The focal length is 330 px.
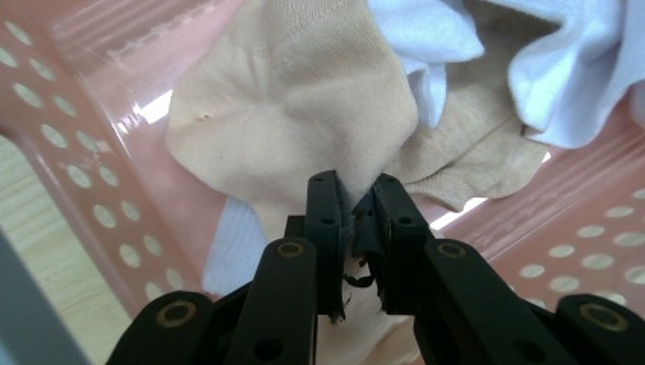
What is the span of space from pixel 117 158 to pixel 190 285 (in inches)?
2.33

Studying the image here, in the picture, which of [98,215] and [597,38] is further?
[597,38]

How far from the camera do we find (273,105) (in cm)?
10.5

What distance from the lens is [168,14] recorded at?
0.143 meters

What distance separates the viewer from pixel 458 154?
13.1 cm

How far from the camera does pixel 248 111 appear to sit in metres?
0.111

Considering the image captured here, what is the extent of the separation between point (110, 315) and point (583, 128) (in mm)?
219

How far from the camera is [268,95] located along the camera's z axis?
10.4cm

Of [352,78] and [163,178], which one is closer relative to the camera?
[352,78]

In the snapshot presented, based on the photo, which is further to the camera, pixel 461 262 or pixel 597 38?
pixel 597 38

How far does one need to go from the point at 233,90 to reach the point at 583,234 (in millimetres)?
151

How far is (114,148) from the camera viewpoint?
13.7cm

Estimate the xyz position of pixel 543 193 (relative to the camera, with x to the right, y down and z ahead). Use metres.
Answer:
(0.105, 0.005, 0.156)

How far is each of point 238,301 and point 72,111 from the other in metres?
0.106

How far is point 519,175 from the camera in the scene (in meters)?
0.144

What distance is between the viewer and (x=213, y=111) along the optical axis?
118mm

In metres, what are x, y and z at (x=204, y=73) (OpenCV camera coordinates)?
(-0.040, -0.037, 0.113)
